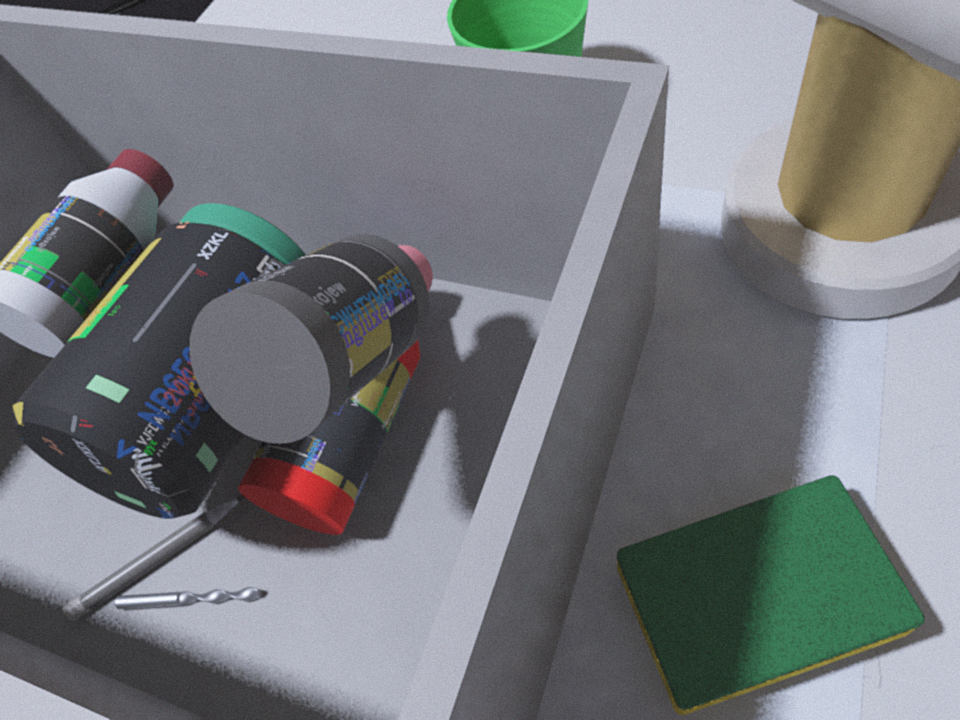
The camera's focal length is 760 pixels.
sensor-to-bottle at column 80, row 251 distance	0.35 m
point column 482, row 475 camera range	0.41 m
the jar at column 140, row 370 z distance from camera	0.32 m
point column 392, row 289 z distance from camera	0.32 m
